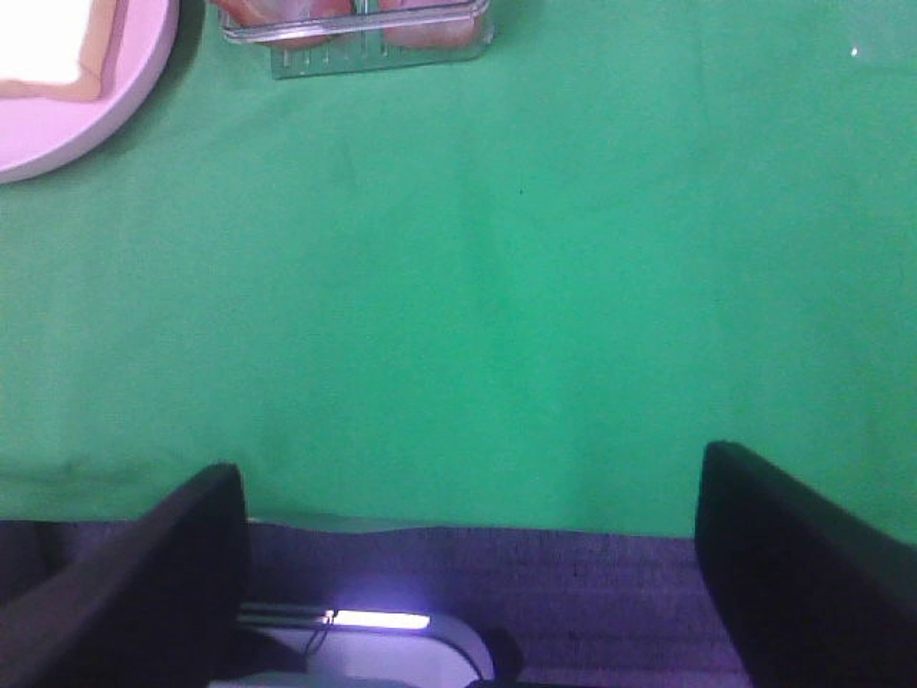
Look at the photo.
**Does the cheese lie left or right of the jaws?**
The cheese? left.

**How far forward must the end effector still travel before its fingertips draw level with the cheese in cm?**
Approx. 30.9 centimetres.

**Which way is the plate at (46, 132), left or right of the gripper jaws?**
Left for the plate.

**Is the plate higher or lower than the gripper's aim point in the wrist camera, and by what distance in cm?**
Move 2.6 centimetres up.

**My hand camera: how far up or down to the cheese from my aim in cm?**
Shift 7.3 centimetres up to line up.

